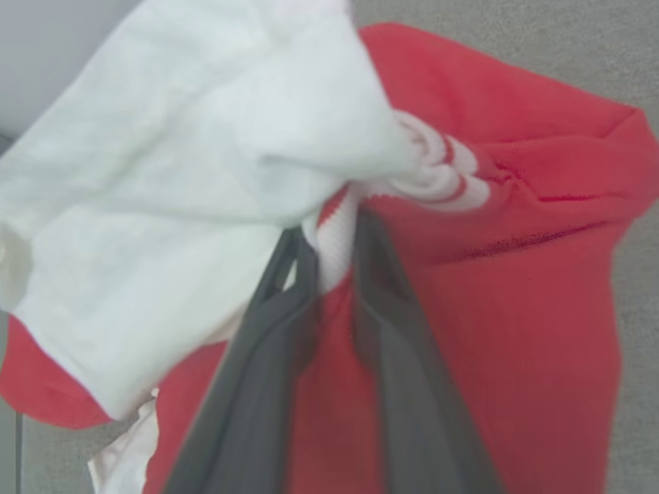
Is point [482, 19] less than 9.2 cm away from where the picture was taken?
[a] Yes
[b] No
b
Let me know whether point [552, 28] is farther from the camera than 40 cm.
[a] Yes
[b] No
b
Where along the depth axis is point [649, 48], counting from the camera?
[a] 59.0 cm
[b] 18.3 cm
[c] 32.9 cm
b
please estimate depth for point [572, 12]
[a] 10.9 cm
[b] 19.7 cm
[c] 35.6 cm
b
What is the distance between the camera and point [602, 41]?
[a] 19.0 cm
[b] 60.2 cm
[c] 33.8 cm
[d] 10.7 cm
a
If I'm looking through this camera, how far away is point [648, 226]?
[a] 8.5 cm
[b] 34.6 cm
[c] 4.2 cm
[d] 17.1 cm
d
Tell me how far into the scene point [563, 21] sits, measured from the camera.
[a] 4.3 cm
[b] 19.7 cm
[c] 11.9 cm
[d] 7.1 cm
b
